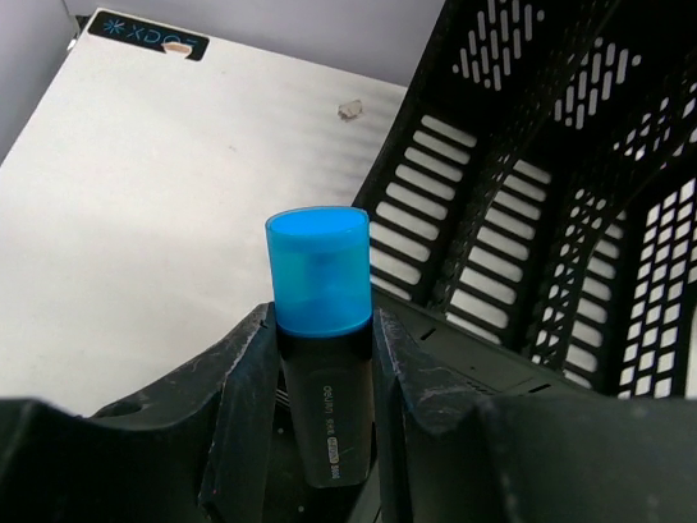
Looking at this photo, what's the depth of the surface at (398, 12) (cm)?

45.8

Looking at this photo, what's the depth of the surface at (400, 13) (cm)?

45.9

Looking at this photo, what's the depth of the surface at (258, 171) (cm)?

44.4

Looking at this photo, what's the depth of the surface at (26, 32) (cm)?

44.3

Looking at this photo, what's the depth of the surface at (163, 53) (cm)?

48.2

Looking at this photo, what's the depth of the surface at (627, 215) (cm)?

49.4

